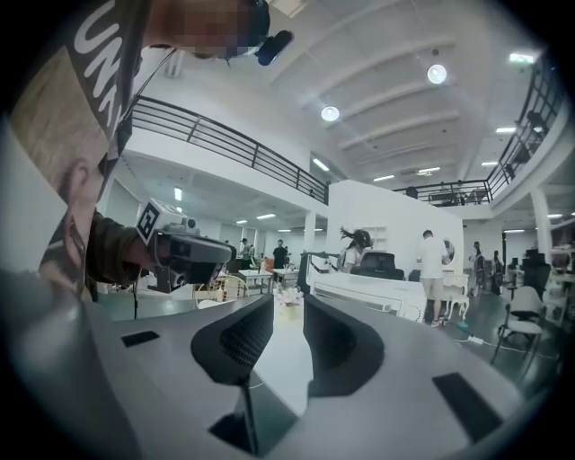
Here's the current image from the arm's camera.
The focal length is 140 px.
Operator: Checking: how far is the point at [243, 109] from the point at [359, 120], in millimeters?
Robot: 3836 mm
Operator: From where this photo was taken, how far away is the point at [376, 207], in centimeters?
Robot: 327.4 cm
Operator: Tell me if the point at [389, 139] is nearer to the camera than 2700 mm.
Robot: no
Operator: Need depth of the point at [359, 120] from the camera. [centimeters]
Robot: 364.4 cm
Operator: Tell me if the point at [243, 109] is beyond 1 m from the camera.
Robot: yes
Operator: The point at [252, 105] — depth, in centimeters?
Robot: 286.7 cm
